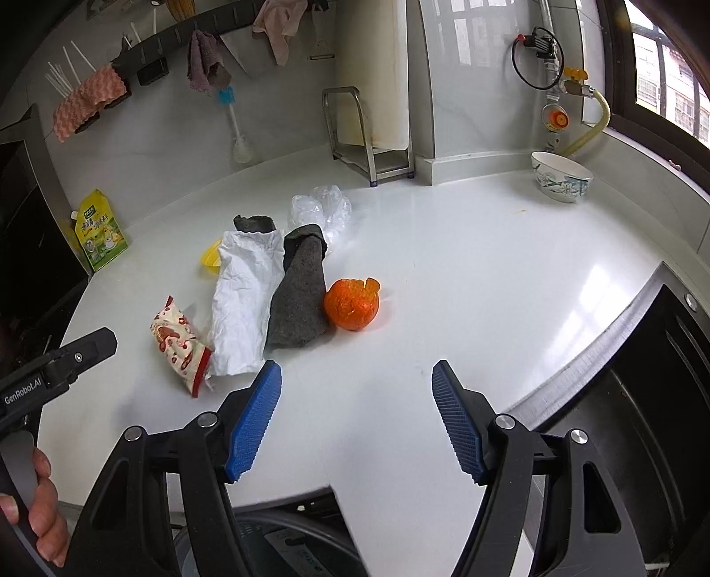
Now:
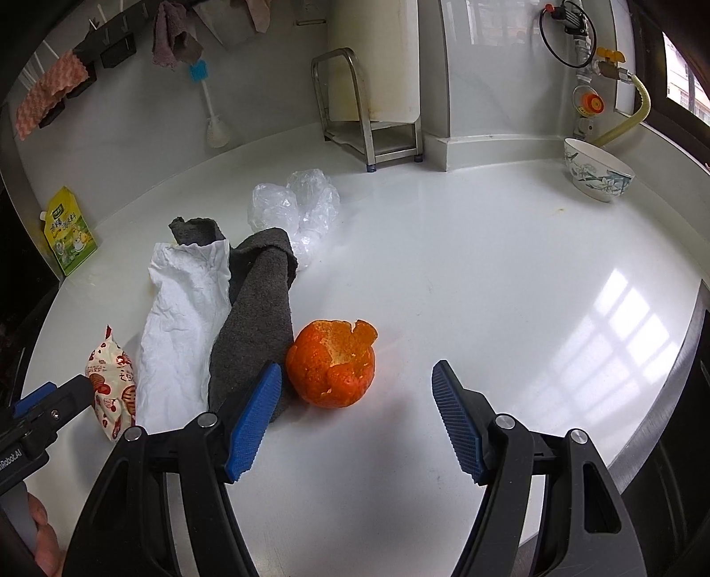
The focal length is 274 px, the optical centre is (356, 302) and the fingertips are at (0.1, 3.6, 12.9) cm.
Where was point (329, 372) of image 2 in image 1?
[353, 300]
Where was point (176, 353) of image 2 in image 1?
[242, 304]
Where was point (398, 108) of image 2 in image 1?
[393, 138]
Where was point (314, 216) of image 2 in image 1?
[335, 219]
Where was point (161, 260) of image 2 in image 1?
[230, 242]
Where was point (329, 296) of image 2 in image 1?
[347, 270]
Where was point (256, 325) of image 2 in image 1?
[304, 280]
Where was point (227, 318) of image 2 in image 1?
[283, 279]
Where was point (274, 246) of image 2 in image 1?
[313, 234]
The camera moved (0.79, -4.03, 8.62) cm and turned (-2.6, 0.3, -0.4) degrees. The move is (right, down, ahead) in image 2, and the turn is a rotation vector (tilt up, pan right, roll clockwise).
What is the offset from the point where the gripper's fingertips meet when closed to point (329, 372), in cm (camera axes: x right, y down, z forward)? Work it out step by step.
Same point in image 1: (353, 300)
Lens distortion: small
With the camera's turn undone = (353, 300) rotated by (2.6, -0.3, 0.4) degrees = (352, 288)
Disparity in y = 288 - 372 = -84 px
Pixels from centre = 288 - 302 = -14 px
Depth = (focal length * move down - pixels from centre * move ahead) / disparity = (274 * (-4.03) - (-14) * 8.62) / (-84) = (-1104.22 - (-120.68)) / (-84) = -983.54 / (-84) = 11.7 cm
Right of the camera = (x - centre x) * depth / focal length = (329 - 356) * 11.7 / 274 = -1.2 cm
Down from the camera = (y - centre y) * depth / focal length = (372 - 302) * 11.7 / 274 = 3.0 cm
Offset = (right, down, depth) - fingertips = (-1.2, 3.0, 11.7) - (0.1, 3.6, 12.9) = (-1.3, -0.6, -1.2) cm
Between the fingers? yes
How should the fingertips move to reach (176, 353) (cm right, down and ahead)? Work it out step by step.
Same point in image 1: (242, 304)
Lens distortion: too large to triangulate
Depth by eye ≈ 13.5 cm
Right of the camera ≈ -10.7 cm
Down from the camera ≈ 3.1 cm
Offset = (right, down, depth) - fingertips = (-10.7, 3.1, 13.5) - (0.1, 3.6, 12.9) = (-10.8, -0.5, 0.6) cm
Between the fingers? no
